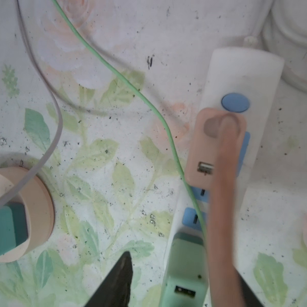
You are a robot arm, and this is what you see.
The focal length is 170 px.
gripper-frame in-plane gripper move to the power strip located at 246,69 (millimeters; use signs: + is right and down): (+53, -88)
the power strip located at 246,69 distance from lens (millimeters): 121
